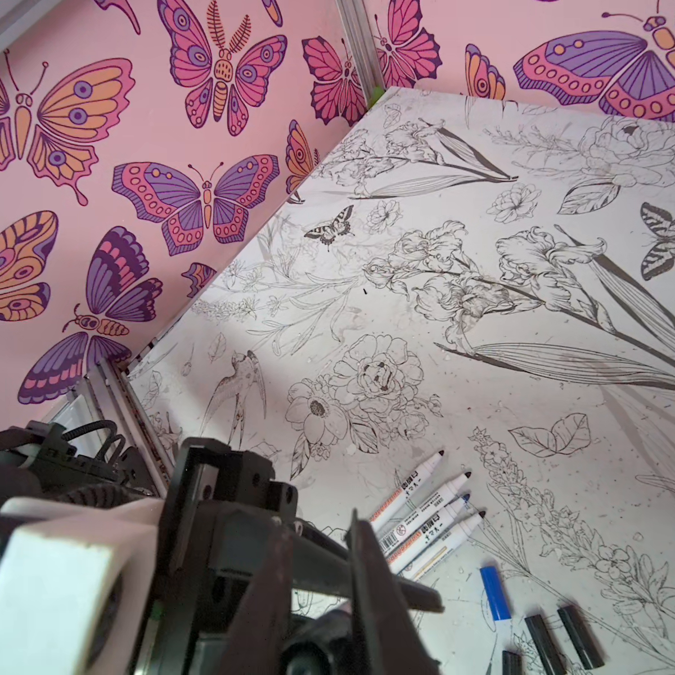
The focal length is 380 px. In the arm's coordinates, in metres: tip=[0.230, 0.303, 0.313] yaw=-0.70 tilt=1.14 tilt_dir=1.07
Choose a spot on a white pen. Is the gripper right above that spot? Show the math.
White pen: pixel (424, 469)
Where the gripper would land: (462, 599)
Gap right in the picture ≈ -0.010 m
Gap up in the picture ≈ 0.097 m
Picture right, in the arm's axes = (cos(yaw), sin(yaw)) = (cos(-0.70), sin(-0.70)) = (0.765, -0.644)
Picture up, in the arm's axes = (-sin(yaw), cos(yaw)) = (0.644, 0.765)
Move = gap right * picture right + gap up * picture up = -0.010 * (0.765, -0.644) + 0.097 * (0.644, 0.765) = (0.055, 0.081) m
New position = tip + move = (0.230, 0.303) + (0.055, 0.081) = (0.285, 0.384) m
Distance to move = sqrt(0.055^2 + 0.081^2) = 0.098 m
Lined up (within 0.02 m)? 0.098 >= 0.02, so no
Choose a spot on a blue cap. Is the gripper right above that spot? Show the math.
Blue cap: pixel (492, 582)
Where the gripper would land: (462, 599)
Gap right in the picture ≈ 0.028 m
Gap up in the picture ≈ 0.009 m
Picture right, in the arm's axes = (cos(yaw), sin(yaw)) = (cos(-0.70), sin(-0.70)) = (0.765, -0.644)
Picture up, in the arm's axes = (-sin(yaw), cos(yaw)) = (0.644, 0.765)
Move = gap right * picture right + gap up * picture up = 0.028 * (0.765, -0.644) + 0.009 * (0.644, 0.765) = (0.027, -0.011) m
New position = tip + move = (0.230, 0.303) + (0.027, -0.011) = (0.257, 0.292) m
Distance to move = sqrt(0.027^2 + (-0.011)^2) = 0.029 m
Lined up (within 0.02 m)? 0.029 >= 0.02, so no
